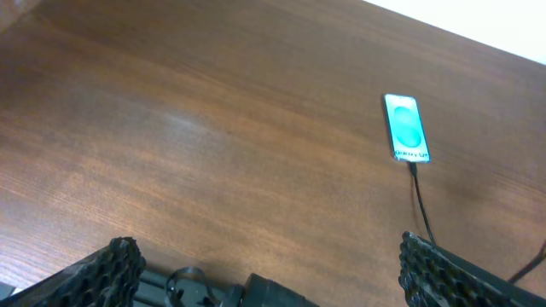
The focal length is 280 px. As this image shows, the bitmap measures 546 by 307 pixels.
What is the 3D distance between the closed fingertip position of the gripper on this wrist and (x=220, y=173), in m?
0.341

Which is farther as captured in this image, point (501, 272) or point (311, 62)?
point (311, 62)

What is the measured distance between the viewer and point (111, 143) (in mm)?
416

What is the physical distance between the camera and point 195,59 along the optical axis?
1.709ft

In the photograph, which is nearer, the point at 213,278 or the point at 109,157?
the point at 213,278

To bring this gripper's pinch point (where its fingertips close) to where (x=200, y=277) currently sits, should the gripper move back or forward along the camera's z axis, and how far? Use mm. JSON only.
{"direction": "forward", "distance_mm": 236}

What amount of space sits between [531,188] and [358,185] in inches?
13.99

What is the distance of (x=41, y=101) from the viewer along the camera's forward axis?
0.427m

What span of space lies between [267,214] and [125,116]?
10.79 inches

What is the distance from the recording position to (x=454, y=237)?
0.446 meters

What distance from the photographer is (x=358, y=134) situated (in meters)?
0.509

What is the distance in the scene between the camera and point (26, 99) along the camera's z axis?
424 mm

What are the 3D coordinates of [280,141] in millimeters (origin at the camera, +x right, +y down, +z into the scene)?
(11, -21, 471)

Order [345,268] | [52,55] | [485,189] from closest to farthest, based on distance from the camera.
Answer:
[345,268] → [52,55] → [485,189]

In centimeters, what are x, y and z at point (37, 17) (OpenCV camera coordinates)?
(-43.0, -24.8, 49.9)

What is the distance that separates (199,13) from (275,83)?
233 millimetres

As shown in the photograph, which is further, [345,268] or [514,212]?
[514,212]

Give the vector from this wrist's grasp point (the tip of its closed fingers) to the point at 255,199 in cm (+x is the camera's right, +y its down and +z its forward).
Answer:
(-2.6, 3.5, 32.2)

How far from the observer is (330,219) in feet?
1.391

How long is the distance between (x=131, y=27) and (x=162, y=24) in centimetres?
5.7

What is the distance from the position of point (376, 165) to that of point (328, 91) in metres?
0.169

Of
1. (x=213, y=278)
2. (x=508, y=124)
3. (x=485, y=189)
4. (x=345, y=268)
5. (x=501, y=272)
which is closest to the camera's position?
(x=213, y=278)

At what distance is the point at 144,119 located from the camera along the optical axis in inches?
17.49

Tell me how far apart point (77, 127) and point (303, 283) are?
405 millimetres

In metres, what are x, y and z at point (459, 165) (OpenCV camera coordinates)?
(0.349, 0.021, 0.516)

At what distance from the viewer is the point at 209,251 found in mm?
373

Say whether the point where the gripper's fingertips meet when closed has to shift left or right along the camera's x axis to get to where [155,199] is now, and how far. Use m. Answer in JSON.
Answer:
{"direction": "left", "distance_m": 0.166}
